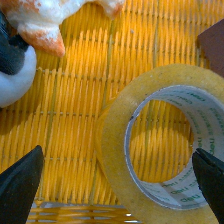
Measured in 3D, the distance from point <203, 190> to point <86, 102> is 11.0 centimeters.
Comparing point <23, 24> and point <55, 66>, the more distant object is point <55, 66>.
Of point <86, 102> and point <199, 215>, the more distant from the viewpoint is point <86, 102>.
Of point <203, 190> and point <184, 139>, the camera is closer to point <203, 190>.
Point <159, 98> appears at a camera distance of 17.1 centimeters.
